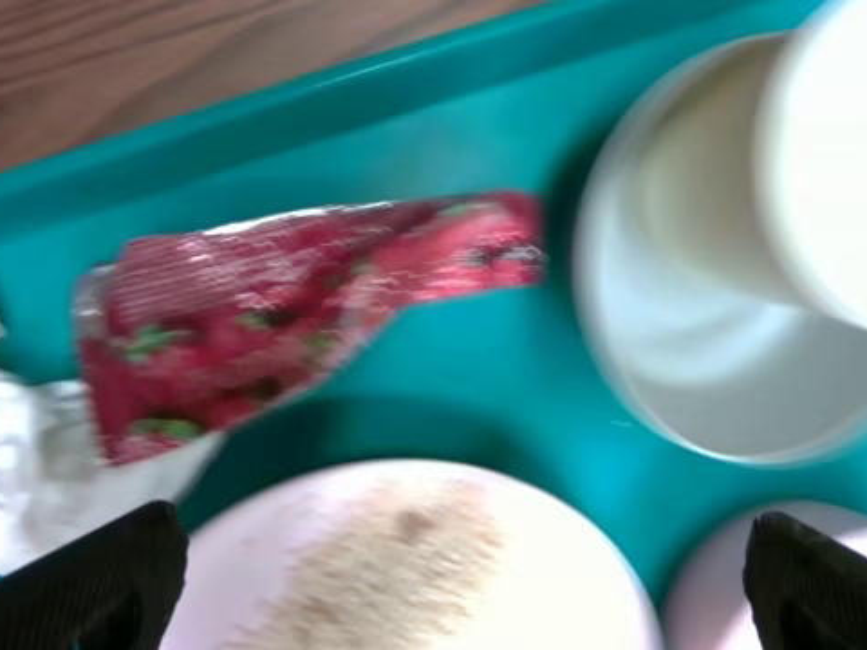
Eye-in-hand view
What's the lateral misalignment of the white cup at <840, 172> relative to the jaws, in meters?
Right by 0.076 m
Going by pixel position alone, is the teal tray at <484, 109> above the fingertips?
Yep
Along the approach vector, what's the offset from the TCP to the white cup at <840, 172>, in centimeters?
Approximately 4.9 cm
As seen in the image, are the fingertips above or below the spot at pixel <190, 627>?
Above
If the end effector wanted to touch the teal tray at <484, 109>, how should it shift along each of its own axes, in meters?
Right by 0.006 m, then up by 0.052 m, then forward by 0.129 m
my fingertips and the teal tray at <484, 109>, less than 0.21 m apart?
Yep
